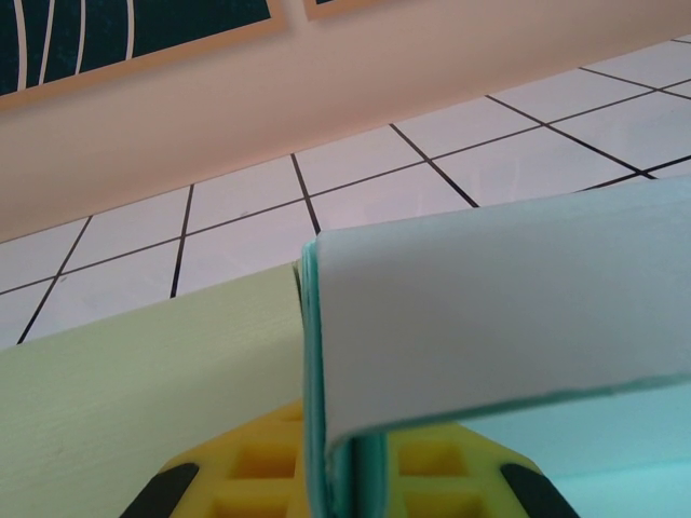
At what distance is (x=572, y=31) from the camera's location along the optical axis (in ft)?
1.441

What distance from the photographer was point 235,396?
0.466ft

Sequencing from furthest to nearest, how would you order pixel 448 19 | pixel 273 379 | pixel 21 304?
pixel 448 19 > pixel 21 304 > pixel 273 379

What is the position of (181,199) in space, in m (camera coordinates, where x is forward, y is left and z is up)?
(0.385, 0.146, 0.056)

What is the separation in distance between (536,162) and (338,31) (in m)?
0.225

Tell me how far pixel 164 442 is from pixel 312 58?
369 mm

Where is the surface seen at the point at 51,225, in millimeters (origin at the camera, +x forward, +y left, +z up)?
(409, 283, 35)

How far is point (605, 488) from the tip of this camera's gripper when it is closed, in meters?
0.085

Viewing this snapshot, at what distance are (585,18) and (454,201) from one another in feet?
1.032

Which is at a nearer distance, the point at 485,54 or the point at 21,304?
the point at 21,304

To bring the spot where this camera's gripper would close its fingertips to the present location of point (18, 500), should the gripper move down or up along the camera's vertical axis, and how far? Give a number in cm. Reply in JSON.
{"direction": "down", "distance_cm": 3.9}

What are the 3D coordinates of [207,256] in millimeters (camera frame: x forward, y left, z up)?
(297, 94, 4)

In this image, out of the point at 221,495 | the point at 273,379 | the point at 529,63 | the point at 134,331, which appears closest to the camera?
the point at 221,495

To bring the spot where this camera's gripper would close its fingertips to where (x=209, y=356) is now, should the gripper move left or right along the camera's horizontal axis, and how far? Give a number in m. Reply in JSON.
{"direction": "left", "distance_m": 0.051}

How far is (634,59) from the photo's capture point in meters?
0.407

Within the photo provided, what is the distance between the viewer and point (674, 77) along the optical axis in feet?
1.169

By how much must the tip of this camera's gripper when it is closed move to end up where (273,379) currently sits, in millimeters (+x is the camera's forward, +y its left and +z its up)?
(50, 25, -6)

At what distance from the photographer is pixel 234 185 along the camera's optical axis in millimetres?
384

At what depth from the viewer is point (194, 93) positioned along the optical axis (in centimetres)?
39.9

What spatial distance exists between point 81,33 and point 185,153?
0.412 ft

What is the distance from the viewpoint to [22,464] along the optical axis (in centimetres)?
13.9

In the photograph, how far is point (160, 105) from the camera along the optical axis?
0.398 metres

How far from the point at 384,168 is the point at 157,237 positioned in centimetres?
18.8

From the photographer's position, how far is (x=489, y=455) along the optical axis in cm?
6.5

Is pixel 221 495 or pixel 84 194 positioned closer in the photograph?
pixel 221 495

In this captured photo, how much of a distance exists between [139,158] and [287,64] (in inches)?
6.74

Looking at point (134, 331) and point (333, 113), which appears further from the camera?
point (333, 113)
